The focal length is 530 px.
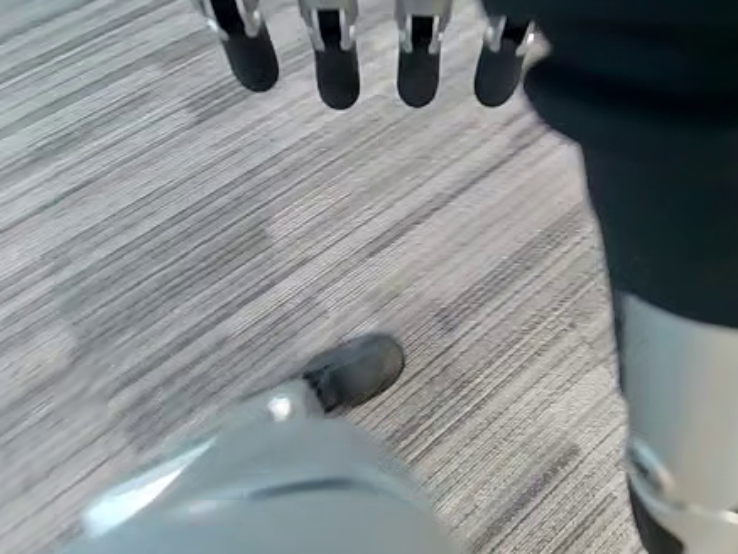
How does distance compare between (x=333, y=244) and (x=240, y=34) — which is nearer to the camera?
(x=240, y=34)

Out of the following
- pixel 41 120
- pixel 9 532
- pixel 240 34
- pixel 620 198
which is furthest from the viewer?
pixel 41 120

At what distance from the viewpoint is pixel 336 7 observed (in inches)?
5.87

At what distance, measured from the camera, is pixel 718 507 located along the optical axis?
0.092m

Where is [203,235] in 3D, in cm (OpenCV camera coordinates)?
(-18.3, -4.6, 59.4)

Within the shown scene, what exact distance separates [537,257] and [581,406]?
180mm

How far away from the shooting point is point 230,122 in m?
0.624

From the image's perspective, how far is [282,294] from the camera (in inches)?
23.25

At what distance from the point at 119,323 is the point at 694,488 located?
575 millimetres

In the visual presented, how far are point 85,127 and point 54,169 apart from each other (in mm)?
58

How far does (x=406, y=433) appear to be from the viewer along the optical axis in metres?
0.575

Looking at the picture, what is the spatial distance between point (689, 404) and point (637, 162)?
40 millimetres

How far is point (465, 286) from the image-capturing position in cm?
61.8

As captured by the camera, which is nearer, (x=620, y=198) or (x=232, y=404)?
(x=620, y=198)

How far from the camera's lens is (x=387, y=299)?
23.70 inches

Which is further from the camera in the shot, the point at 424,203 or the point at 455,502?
the point at 424,203

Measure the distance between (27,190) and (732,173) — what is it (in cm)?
67.3

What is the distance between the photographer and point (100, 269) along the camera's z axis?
57.7cm

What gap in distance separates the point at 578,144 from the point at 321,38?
0.378ft

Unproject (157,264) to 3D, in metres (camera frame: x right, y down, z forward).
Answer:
(-0.228, -0.014, 0.583)

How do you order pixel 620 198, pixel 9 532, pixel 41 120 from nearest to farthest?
1. pixel 620 198
2. pixel 9 532
3. pixel 41 120

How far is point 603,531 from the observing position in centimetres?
58.0

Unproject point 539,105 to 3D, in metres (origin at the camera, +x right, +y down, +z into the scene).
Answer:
(0.024, -0.024, 0.073)
